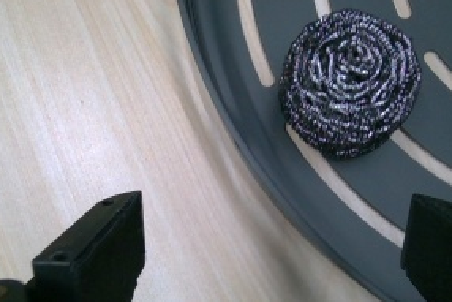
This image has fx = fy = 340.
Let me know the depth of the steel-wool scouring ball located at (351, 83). Along the camera's viewing axis, the steel-wool scouring ball located at (351, 83) is 13.6 cm out.
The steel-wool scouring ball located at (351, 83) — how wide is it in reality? The real width of the steel-wool scouring ball located at (351, 83) is roughly 5.7 cm.
